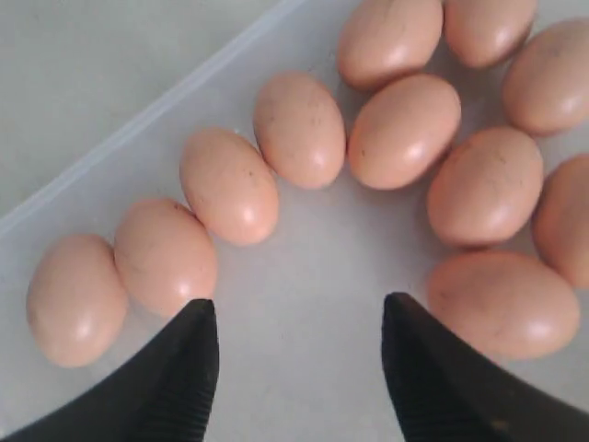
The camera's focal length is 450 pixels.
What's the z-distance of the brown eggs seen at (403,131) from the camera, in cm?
19.0
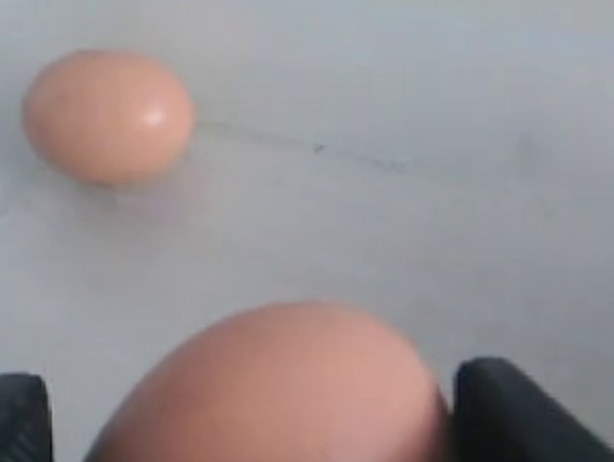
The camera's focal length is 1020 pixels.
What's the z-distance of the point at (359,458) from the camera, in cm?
10.2
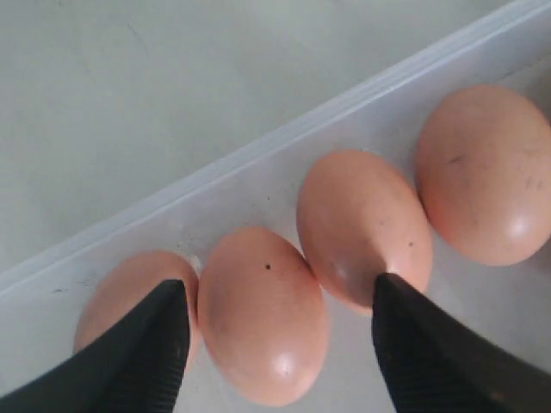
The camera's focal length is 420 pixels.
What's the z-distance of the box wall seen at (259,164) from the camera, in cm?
18.1
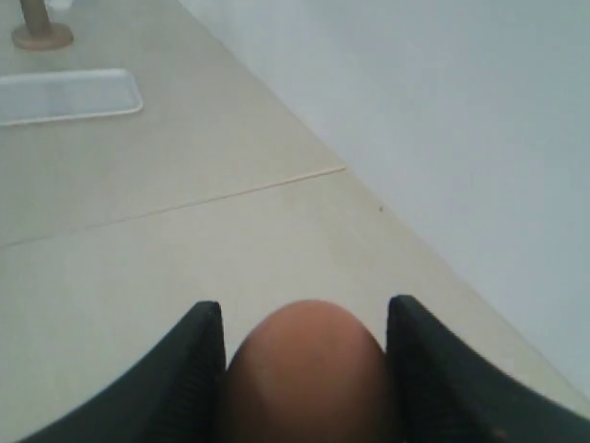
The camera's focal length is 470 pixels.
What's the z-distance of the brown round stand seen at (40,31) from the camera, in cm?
92.7
